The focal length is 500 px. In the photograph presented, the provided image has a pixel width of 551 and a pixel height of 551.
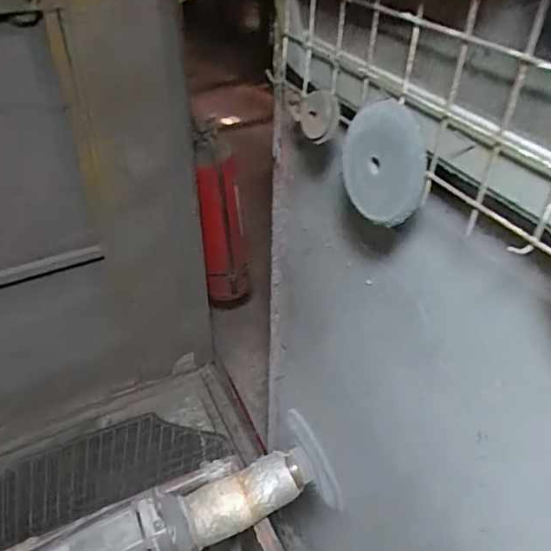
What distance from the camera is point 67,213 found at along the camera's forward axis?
4.736 feet

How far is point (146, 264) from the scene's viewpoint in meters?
1.54

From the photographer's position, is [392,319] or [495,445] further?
[392,319]

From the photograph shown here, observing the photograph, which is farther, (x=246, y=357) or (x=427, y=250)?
(x=246, y=357)

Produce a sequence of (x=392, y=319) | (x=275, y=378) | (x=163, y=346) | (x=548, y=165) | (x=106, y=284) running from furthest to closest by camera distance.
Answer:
(x=163, y=346)
(x=106, y=284)
(x=275, y=378)
(x=392, y=319)
(x=548, y=165)

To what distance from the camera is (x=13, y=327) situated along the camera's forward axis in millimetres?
1362

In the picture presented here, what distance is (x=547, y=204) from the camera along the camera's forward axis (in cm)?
35.0

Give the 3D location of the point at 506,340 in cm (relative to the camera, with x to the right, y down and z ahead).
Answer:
(22.4, 6.3, 49.2)

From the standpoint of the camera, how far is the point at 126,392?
61.86 inches

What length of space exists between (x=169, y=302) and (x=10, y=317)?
0.45 m

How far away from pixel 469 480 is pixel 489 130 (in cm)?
40.6

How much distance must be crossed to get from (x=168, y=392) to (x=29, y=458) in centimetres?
42.7

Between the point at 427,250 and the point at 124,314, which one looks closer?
the point at 427,250

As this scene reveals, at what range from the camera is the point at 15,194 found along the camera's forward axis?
1.37 metres

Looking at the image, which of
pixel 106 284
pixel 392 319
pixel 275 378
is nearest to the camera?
pixel 392 319

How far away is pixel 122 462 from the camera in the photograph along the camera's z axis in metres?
1.45

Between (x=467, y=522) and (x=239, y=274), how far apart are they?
3.443ft

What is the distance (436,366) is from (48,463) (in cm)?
126.8

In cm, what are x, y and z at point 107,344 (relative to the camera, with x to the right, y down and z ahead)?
(-50.8, 20.9, 152.2)

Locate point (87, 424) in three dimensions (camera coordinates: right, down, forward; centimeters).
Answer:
(-56.7, 44.9, 151.9)

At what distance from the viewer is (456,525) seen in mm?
632

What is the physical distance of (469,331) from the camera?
1.739 feet

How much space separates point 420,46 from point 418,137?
0.07 m
